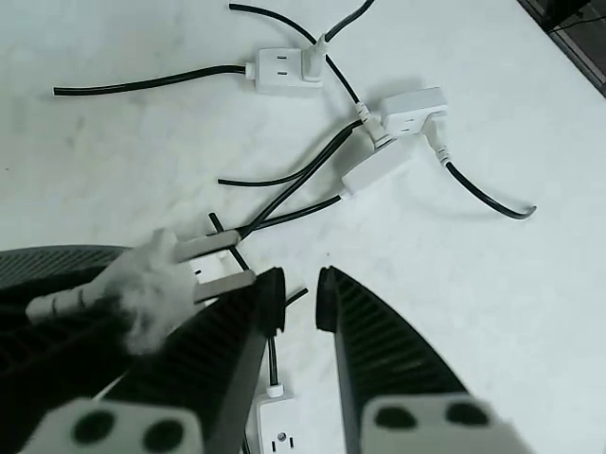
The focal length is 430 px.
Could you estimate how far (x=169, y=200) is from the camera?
306 millimetres

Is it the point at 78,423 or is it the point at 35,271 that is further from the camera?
the point at 35,271

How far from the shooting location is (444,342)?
333mm

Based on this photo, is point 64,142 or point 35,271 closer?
point 35,271

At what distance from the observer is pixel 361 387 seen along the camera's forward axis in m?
0.085

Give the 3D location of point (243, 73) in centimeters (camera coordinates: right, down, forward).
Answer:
(-5.3, -11.9, 33.0)

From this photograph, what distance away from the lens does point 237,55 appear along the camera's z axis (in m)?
0.332

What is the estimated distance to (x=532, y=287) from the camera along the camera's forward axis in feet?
1.165

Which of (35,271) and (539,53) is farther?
(539,53)

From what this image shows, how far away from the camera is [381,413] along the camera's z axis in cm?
7.5

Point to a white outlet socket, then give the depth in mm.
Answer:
(284, 431), 298 mm

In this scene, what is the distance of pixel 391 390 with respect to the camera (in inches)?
3.30

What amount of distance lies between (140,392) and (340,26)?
0.334 m

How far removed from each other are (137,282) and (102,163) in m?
0.217

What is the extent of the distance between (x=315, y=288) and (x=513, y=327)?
16.7 centimetres

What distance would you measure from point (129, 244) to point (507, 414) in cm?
31.3

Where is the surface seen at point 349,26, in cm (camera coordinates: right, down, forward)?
(3.1, -16.6, 35.4)

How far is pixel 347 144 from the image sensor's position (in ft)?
1.111
